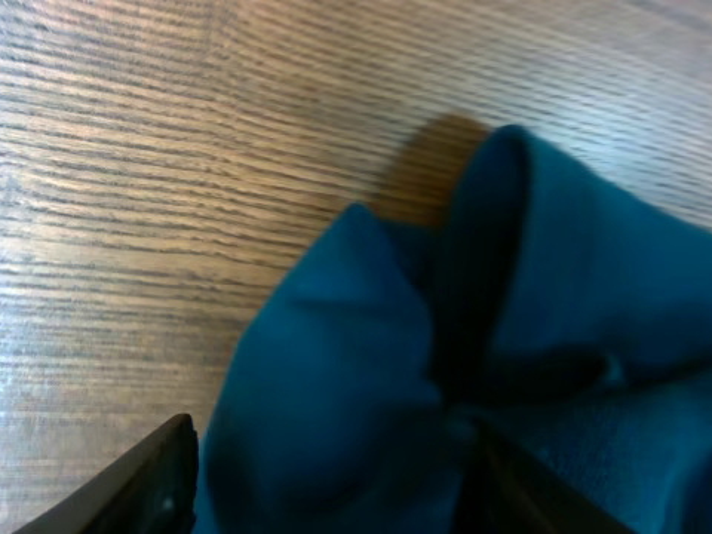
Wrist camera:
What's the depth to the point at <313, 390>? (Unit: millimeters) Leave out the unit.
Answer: 105
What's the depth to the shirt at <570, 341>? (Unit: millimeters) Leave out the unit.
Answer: 143
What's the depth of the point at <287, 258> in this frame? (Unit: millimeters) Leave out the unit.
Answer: 125
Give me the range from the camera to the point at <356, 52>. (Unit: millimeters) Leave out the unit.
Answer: 114
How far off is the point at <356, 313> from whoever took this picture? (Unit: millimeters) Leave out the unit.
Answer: 115
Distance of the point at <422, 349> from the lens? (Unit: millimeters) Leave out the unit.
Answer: 119
